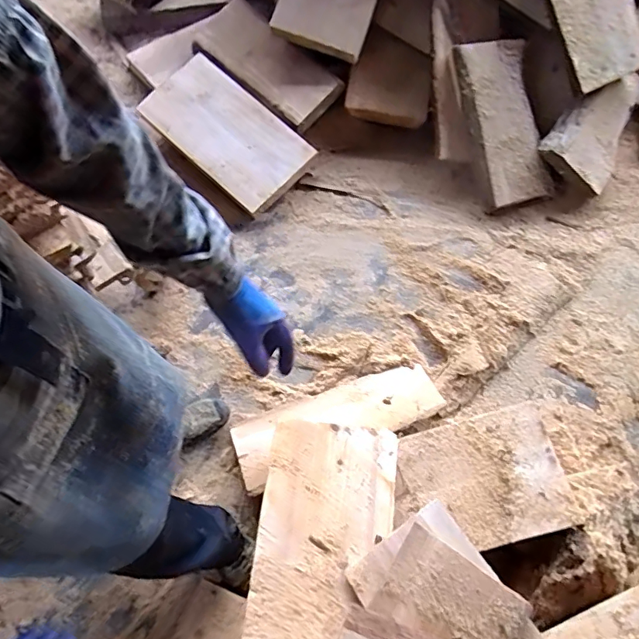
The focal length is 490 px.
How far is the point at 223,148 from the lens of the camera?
154.9cm

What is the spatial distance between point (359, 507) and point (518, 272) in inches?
31.87

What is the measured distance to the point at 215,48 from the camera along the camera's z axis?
1.641m

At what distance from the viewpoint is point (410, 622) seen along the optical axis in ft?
2.838

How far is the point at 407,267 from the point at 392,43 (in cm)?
69.9

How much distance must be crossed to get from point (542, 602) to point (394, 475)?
40.1 centimetres

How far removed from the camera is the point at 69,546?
59.7cm

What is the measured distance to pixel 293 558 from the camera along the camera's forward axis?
97.9 centimetres

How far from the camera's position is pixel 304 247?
1489 millimetres

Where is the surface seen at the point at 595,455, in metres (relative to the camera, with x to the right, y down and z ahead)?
(0.700, 0.345, 1.163)

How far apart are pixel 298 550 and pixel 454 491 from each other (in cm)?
36.2

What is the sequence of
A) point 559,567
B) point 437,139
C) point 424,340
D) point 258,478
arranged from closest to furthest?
point 559,567 < point 258,478 < point 424,340 < point 437,139

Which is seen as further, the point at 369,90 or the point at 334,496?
the point at 369,90

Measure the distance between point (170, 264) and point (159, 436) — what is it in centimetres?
34.5

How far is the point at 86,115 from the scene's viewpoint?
409mm

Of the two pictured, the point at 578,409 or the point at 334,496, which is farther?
the point at 578,409

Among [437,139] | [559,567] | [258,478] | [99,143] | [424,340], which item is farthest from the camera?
[437,139]

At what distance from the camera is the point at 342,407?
1256mm

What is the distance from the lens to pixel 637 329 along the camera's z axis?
126.9cm

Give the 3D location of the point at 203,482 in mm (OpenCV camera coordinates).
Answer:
(-283, 407, 1246)

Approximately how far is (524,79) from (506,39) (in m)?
0.127

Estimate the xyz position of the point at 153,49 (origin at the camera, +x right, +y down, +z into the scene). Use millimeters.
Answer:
(-539, -893, 1705)

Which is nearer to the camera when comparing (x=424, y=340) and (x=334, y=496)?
(x=334, y=496)
